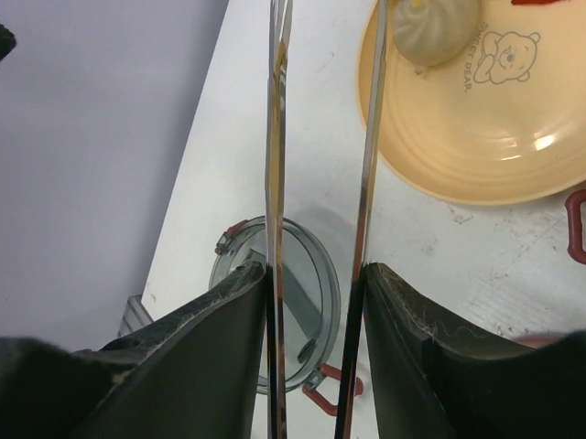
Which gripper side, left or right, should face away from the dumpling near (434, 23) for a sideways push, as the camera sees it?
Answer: left
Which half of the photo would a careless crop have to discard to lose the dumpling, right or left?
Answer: right
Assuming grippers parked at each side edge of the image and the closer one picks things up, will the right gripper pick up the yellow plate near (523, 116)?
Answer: yes
